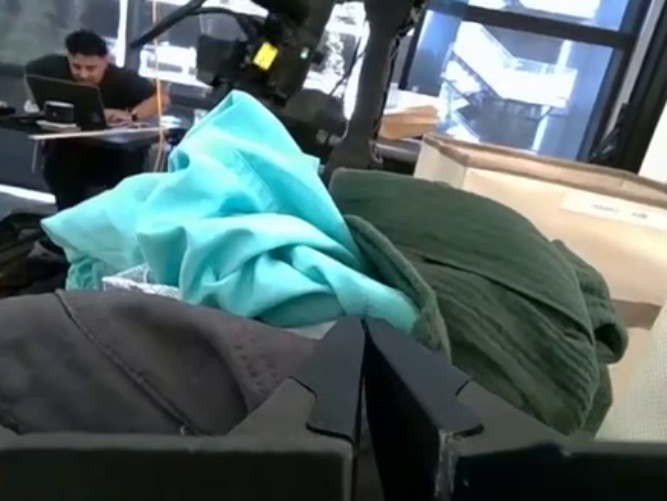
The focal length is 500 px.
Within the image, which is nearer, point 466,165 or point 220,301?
point 220,301

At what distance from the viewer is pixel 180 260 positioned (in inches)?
7.85

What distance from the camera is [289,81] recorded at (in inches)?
18.25

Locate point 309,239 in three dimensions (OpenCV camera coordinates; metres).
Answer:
(-0.010, -0.005, 0.200)

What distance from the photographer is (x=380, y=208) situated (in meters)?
0.302

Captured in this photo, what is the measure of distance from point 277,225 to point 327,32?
1.203 feet

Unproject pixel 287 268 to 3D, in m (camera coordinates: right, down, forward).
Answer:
(-0.018, 0.007, 0.188)

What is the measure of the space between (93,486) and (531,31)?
11.962 ft

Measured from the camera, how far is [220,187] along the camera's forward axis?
0.213 meters

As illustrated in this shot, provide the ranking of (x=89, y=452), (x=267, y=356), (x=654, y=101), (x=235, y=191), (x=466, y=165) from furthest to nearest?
1. (x=654, y=101)
2. (x=466, y=165)
3. (x=235, y=191)
4. (x=267, y=356)
5. (x=89, y=452)

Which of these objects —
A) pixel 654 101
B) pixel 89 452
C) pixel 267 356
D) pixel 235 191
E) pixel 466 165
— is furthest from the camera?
pixel 654 101

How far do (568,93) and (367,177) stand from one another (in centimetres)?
345.4

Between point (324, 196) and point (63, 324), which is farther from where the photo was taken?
point (324, 196)

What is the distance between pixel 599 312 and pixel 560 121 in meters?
3.375

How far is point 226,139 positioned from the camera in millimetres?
227

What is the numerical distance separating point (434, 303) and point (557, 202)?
0.326 meters

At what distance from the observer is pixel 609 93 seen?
3237mm

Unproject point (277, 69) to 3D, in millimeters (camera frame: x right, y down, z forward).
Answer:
(-53, -168, 458)

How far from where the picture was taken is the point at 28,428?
0.164 m

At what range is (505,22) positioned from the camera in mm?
3150

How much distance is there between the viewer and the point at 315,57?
47.7 centimetres

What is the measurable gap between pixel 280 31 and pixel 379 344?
0.429 meters

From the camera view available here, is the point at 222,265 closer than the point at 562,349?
Yes
